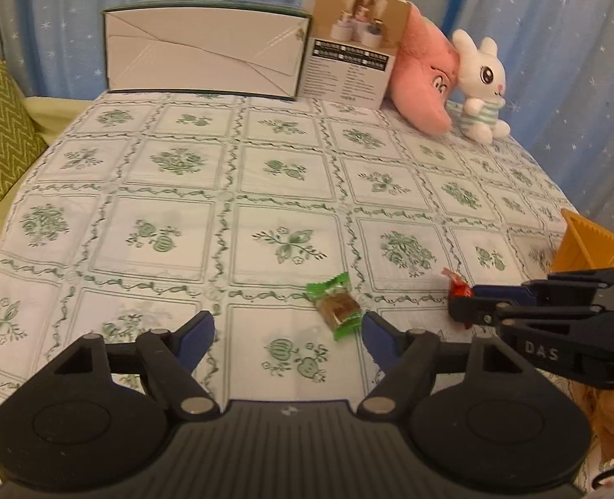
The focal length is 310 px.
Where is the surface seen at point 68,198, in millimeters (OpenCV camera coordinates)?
(-206, -43, 208)

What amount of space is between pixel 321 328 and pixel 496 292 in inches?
5.17

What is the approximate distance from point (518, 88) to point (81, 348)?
3.122 ft

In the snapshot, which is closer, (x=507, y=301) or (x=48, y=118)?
(x=507, y=301)

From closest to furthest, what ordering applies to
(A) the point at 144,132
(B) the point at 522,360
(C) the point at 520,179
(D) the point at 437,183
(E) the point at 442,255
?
1. (B) the point at 522,360
2. (E) the point at 442,255
3. (A) the point at 144,132
4. (D) the point at 437,183
5. (C) the point at 520,179

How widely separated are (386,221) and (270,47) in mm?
266

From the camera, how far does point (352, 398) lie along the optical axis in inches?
6.65

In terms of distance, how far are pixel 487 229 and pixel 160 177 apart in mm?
336

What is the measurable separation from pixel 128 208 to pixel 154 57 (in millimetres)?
245

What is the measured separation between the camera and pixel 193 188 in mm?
247

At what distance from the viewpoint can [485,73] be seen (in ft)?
1.23

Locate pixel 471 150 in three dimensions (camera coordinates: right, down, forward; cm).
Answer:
(26.9, -15.8, 43.7)

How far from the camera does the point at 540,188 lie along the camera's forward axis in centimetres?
42.6

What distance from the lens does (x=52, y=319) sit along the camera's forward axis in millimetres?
147

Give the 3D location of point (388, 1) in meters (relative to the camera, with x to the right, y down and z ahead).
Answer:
(0.117, -0.332, 0.310)

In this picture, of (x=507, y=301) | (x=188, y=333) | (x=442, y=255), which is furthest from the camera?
(x=442, y=255)

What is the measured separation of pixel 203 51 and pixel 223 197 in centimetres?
23.2

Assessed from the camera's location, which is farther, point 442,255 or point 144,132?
point 144,132

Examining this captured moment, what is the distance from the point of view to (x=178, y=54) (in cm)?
32.0

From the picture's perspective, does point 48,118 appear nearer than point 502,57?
No

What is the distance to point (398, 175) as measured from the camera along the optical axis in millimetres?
323

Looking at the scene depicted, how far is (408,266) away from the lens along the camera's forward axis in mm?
246

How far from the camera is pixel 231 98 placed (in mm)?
370
